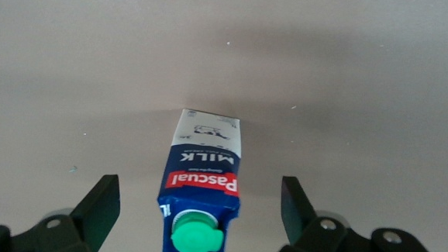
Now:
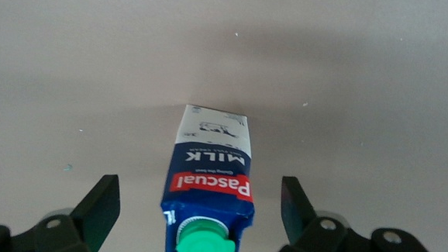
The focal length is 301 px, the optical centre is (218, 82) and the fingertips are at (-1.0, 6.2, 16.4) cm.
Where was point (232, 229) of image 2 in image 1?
[220, 220]
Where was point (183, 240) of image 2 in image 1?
[177, 230]
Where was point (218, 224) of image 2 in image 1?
[208, 216]
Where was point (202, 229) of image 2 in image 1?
[194, 220]
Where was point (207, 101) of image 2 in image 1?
[202, 105]
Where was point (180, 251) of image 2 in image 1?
[175, 240]
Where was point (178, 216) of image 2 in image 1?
[173, 209]
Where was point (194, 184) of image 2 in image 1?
[187, 181]
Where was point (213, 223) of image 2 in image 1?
[204, 215]
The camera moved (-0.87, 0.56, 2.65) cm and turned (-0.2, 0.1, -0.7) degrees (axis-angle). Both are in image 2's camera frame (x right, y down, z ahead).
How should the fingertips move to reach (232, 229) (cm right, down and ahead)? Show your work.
Same point in image 1: (220, 220)
Lens distortion: small
Corrected for the turn = (220, 220) rotated by (0.2, -0.1, 0.7) degrees = (218, 219)
Shift in x = 218 − 232 = -14 px
Pixels from centre = 218 − 218 = 0 px
Depth = (focal length × move right − pixels from centre × move ahead) ÷ shift = (301 × (-0.87) − 0 × 2.65) ÷ (-14) = (-261.87 − 0) ÷ (-14) = -261.87 ÷ (-14) = 18.7 cm
Right of the camera = (x − centre x) × depth ÷ focal length = (232 − 218) × 18.7 ÷ 301 = 0.9 cm
Down from the camera = (y − centre y) × depth ÷ focal length = (229 − 82) × 18.7 ÷ 301 = 9.1 cm
Offset = (right, down, depth) − fingertips = (0.9, 9.1, 18.7) − (-1.0, 6.2, 16.4) = (1.9, 2.9, 2.3) cm
Would the fingertips close on that exact spot? no
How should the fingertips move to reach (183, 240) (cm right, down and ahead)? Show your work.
Same point in image 1: (177, 230)
Lens distortion: small
Corrected for the turn = (177, 230) rotated by (0.2, -0.1, 0.7) degrees = (175, 228)
Shift in y = 228 − 240 = -12 px
Pixels from centre = 228 − 82 = 146 px
Depth = (focal length × move down − pixels from centre × move ahead) ÷ shift = (301 × 0.56 − 146 × 2.65) ÷ (-12) = (168.56 − 386.9) ÷ (-12) = -218.34 ÷ (-12) = 18.2 cm
Right of the camera = (x − centre x) × depth ÷ focal length = (183 − 218) × 18.2 ÷ 301 = -2.1 cm
Down from the camera = (y − centre y) × depth ÷ focal length = (240 − 82) × 18.2 ÷ 301 = 9.6 cm
Offset = (right, down, depth) − fingertips = (-2.1, 9.6, 18.2) − (-1.0, 6.2, 16.4) = (-1.1, 3.4, 1.8) cm
Would the fingertips close on that exact spot? no
